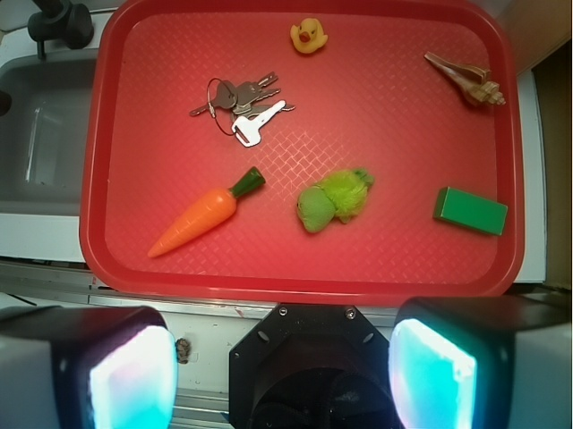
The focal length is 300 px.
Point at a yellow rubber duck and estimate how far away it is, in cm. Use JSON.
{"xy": [310, 37], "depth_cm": 26.6}
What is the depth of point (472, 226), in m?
0.256
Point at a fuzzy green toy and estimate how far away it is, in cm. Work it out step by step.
Location: (333, 197)
Endpoints: (301, 220), (373, 177)
Size in the image = sqrt((373 - 301)**2 + (220 - 177)**2) = 84 px
Actual size ~ 7.6 cm
Depth = focal length * actual size / size in the image = 300 * 7.6 / 84 = 27.1 cm
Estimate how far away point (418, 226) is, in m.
0.268
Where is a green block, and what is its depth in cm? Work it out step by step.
Location: (471, 210)
Endpoints: (437, 201), (505, 222)
Size in the image = sqrt((505 - 437)**2 + (222 - 201)**2) = 71 px
Actual size ~ 6.5 cm
Depth = focal length * actual size / size in the image = 300 * 6.5 / 71 = 27.5 cm
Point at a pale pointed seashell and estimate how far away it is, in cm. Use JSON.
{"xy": [466, 79], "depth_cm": 26.8}
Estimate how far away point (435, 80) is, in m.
0.279
